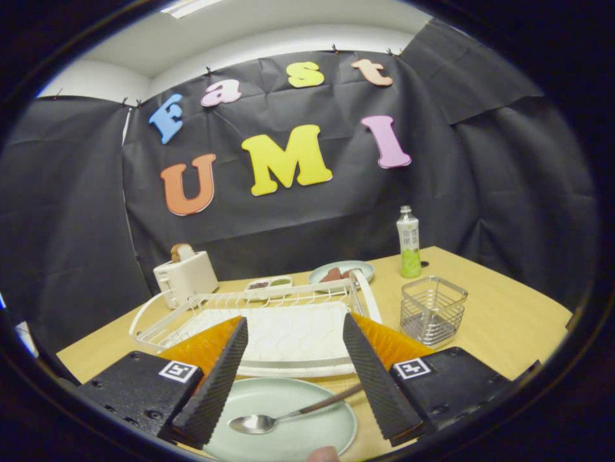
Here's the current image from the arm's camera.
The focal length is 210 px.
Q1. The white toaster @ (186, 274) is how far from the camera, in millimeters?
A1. around 518 mm

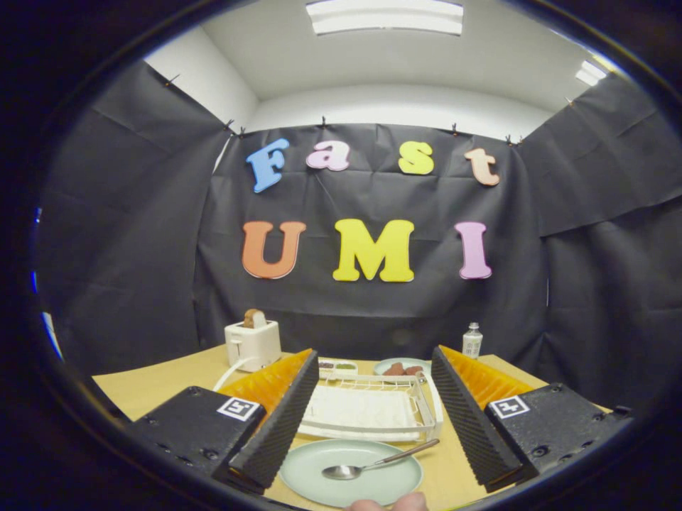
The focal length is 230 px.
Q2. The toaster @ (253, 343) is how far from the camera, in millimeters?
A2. around 596 mm

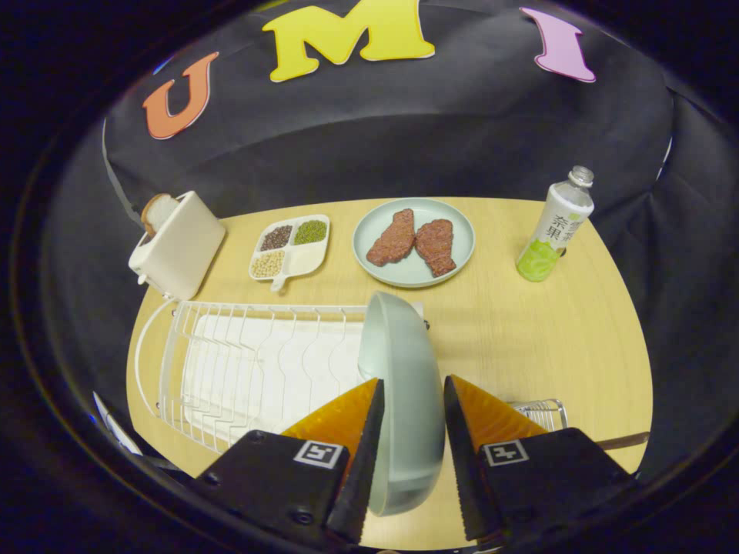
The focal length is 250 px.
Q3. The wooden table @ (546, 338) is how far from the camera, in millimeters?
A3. around 275 mm

